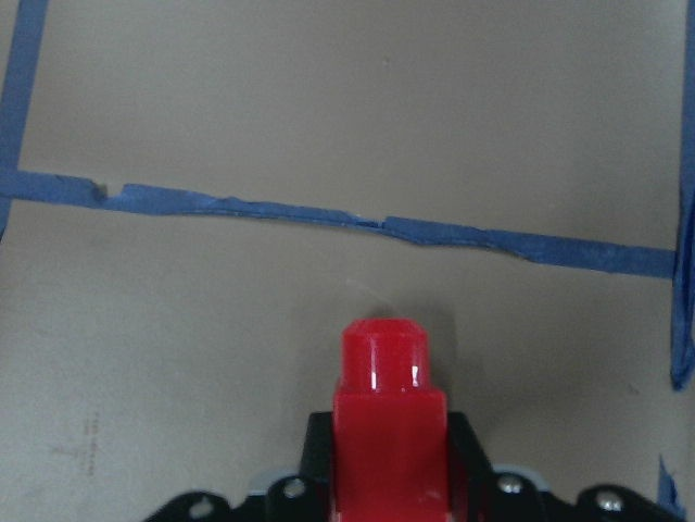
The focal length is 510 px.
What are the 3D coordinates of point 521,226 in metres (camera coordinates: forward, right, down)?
(0.176, 0.060, -0.012)

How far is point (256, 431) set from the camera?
16.9 centimetres

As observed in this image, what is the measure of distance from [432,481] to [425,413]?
0.70 inches

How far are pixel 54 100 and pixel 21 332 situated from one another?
0.080 metres

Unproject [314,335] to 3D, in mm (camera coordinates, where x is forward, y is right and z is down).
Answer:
(172, -12, 25)

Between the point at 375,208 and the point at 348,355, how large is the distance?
0.176 ft

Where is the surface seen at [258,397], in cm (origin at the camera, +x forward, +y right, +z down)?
(17.0, -3.0, 4.6)

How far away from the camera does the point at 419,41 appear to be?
180 millimetres

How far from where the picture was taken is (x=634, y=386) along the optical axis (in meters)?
0.173

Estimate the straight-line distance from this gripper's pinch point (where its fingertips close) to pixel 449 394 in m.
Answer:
0.028

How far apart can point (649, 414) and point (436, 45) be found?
0.149m

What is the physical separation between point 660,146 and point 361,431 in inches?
5.71

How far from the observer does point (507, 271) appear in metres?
0.175

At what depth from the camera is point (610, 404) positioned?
173 millimetres

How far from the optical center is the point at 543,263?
6.91 inches

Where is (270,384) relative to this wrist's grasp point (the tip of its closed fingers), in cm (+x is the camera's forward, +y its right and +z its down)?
(1.0, -3.8, -1.6)

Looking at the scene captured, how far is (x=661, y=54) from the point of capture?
182mm

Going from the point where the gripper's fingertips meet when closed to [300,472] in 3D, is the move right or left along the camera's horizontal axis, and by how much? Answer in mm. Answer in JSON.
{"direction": "left", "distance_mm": 24}

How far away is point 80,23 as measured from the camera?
0.178m

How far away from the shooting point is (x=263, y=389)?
17.0 centimetres

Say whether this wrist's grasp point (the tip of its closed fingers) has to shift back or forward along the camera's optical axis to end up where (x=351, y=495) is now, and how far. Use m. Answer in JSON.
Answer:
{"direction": "back", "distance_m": 0.023}

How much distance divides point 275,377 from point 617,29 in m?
0.174
